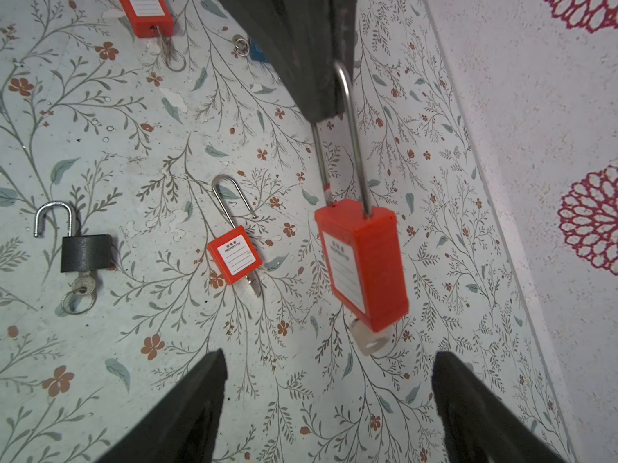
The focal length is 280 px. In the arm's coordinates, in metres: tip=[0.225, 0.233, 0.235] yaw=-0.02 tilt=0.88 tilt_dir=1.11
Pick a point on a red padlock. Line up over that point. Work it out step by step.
Red padlock: pixel (362, 261)
Where the gripper would land: (228, 323)
Gap right in the image ≈ 0.011 m
Gap up in the image ≈ 0.033 m
Image right, in the arm's axes = (cos(yaw), sin(yaw)) = (cos(-0.02), sin(-0.02)) = (1.000, -0.020)
Image up, in the arm's axes = (-sin(yaw), cos(yaw)) = (0.020, 1.000)
Move = gap right × image right + gap up × image up = 0.011 × (1.000, -0.020) + 0.033 × (0.020, 1.000) = (0.012, 0.033) m
Target = tip + move = (0.225, 0.233) + (0.012, 0.033) = (0.237, 0.266) m
Length of the move = √(0.012² + 0.033²) = 0.035 m
Lined up already (within 0.02 m)? 0.035 ≥ 0.02, so no
